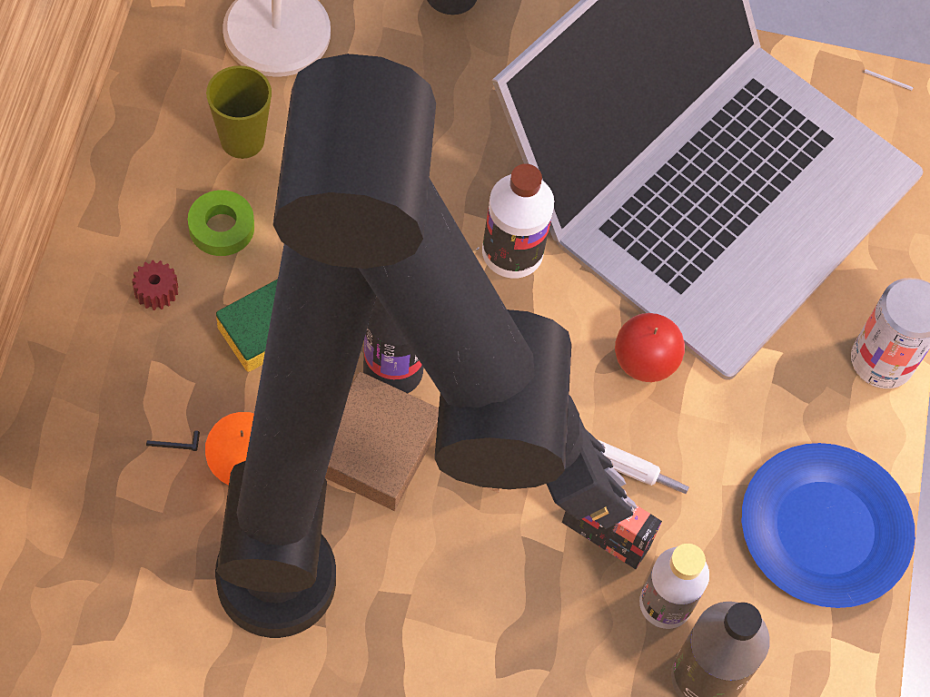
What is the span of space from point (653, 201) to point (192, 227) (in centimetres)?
47.8

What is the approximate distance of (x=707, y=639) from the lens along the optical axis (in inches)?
63.10

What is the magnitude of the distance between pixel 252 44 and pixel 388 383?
16.96 inches

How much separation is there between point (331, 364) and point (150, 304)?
2.159 ft

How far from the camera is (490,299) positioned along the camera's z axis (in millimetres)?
1140

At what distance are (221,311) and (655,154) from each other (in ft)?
1.62

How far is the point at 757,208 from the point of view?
194.3 centimetres

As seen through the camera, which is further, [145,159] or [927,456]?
[927,456]

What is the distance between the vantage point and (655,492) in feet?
5.93

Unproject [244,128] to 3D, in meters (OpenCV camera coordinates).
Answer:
(-0.223, -0.223, 1.877)

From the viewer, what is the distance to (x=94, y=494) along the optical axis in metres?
1.77

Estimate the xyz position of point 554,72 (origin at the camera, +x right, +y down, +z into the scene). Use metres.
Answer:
(0.088, -0.272, 1.823)

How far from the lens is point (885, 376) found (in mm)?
1845

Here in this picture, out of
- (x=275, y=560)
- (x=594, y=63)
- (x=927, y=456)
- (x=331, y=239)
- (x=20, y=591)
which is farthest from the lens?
(x=927, y=456)

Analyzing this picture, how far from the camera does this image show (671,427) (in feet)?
6.03

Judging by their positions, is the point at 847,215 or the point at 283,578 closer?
the point at 283,578

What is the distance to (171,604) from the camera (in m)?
1.72
